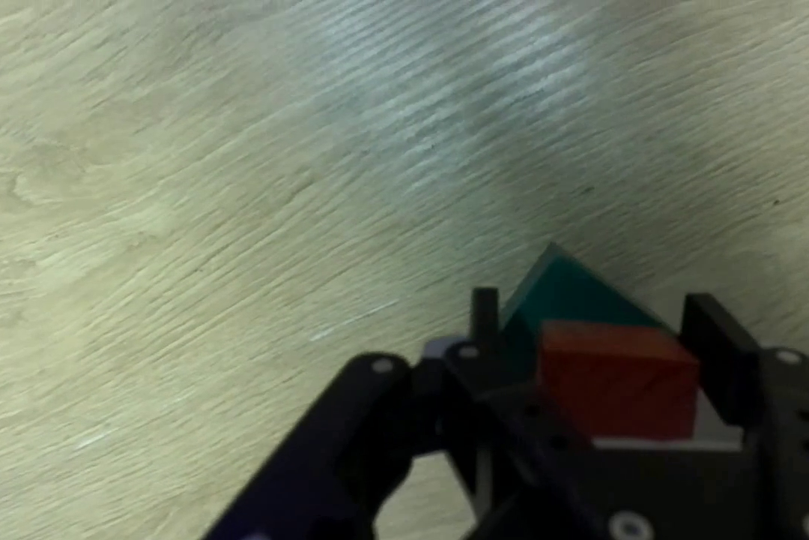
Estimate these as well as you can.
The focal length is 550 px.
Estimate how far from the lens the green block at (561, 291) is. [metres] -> Roughly 0.174 m.
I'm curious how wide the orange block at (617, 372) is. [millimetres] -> My estimate is 43 mm.
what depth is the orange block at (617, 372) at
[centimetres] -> It's 14.7 cm away.
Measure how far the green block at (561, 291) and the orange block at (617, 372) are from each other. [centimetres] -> Roughly 3.6 cm in a straight line.
